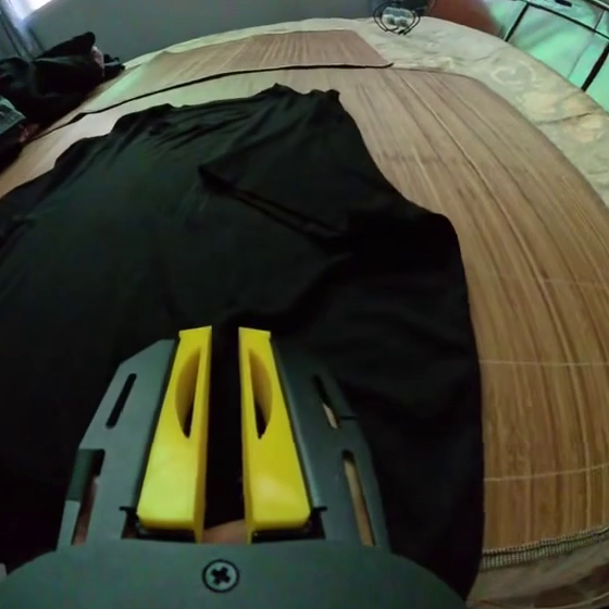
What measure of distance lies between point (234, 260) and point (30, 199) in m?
0.43

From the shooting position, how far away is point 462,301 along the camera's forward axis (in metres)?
0.20

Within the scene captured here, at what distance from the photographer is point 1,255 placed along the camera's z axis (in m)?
0.27

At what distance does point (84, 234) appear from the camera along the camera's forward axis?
0.874 ft

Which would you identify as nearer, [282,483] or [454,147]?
[282,483]

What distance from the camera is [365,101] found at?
43.1cm

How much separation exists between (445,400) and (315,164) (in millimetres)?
247

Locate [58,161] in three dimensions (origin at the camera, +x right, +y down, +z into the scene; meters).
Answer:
(-0.426, -0.285, 0.400)

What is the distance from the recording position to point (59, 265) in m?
0.24

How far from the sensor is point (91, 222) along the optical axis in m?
0.28

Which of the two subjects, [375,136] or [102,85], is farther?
[102,85]

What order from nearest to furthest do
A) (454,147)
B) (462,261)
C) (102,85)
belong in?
(462,261) < (454,147) < (102,85)

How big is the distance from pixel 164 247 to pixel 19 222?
1.057ft

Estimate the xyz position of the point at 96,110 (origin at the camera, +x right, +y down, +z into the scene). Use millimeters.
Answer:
(-509, -548, 593)

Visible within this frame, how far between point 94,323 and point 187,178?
0.633ft

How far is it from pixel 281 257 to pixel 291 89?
0.39 meters

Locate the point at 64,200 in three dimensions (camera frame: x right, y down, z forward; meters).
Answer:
(-0.323, -0.161, 0.323)

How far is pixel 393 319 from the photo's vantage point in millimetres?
189

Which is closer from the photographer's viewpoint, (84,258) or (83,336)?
(83,336)

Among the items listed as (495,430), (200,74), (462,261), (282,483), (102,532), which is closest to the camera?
(102,532)

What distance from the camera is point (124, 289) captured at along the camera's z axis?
0.698ft

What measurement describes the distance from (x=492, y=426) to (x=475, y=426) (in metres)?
0.02

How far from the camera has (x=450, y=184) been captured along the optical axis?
0.29 m
